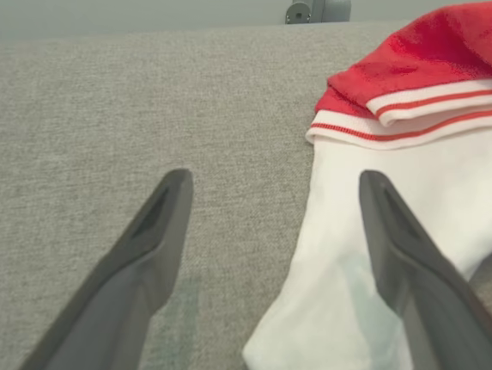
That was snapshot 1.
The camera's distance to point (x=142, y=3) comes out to 53.5 cm.
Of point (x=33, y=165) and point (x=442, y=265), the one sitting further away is point (x=33, y=165).
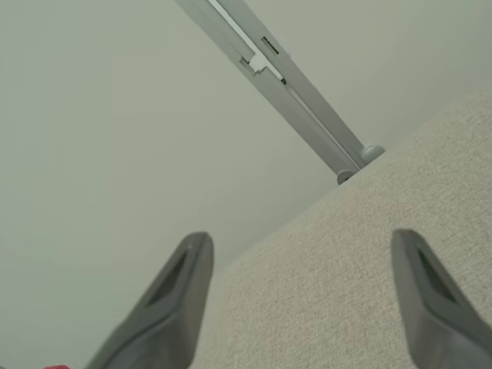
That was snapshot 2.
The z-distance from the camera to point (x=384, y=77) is 73.0 cm.
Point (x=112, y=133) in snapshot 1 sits 18.2 cm from the camera.
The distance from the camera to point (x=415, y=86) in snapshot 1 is 15.8 cm.
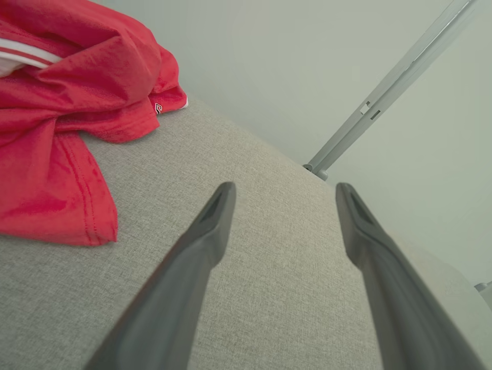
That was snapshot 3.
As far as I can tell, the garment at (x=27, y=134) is 20.9 cm from the camera.
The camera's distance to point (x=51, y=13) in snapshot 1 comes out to 52.6 cm.
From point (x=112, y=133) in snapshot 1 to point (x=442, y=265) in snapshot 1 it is 14.6 cm.
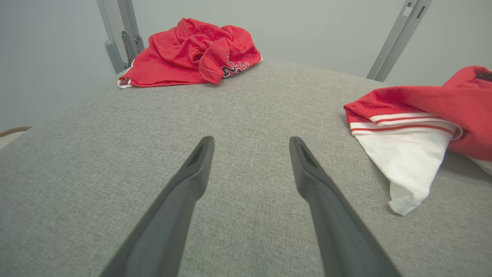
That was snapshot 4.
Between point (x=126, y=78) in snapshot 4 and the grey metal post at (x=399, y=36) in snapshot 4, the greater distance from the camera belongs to the grey metal post at (x=399, y=36) in snapshot 4.
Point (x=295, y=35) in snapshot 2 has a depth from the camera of 71.9 cm.
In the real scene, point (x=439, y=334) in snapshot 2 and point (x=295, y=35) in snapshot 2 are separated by 69.4 cm, point to point.
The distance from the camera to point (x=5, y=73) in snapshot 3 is 20.8 cm.
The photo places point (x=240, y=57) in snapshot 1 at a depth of 23.6 cm.
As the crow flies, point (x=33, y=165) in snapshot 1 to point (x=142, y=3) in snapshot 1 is 43.6 cm.
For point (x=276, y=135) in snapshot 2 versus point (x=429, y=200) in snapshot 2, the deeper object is point (x=276, y=135) in snapshot 2.
